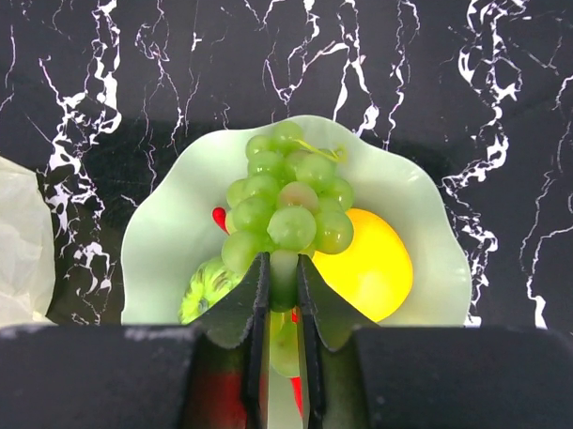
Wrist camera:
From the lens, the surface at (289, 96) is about 0.304 m away.
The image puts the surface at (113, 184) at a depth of 0.306 m.
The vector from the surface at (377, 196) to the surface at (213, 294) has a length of 0.127 m.
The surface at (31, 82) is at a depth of 0.312 m.
